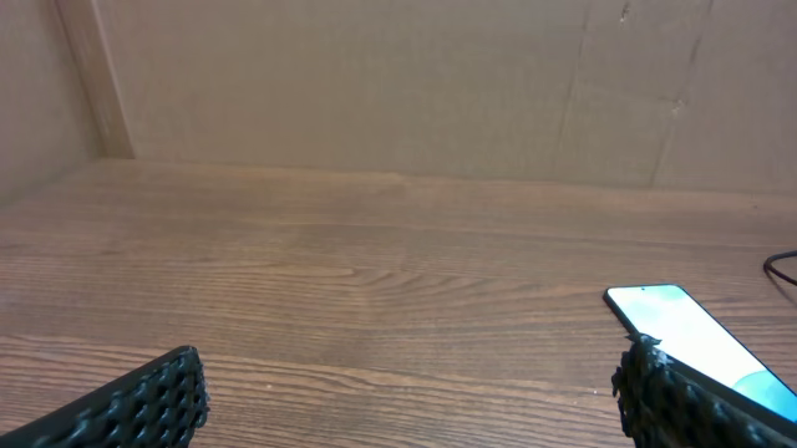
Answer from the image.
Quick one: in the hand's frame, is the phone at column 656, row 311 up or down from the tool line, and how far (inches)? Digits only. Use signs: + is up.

-5.7

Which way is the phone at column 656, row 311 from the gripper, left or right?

right

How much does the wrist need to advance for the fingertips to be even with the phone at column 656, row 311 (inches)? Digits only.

8.1

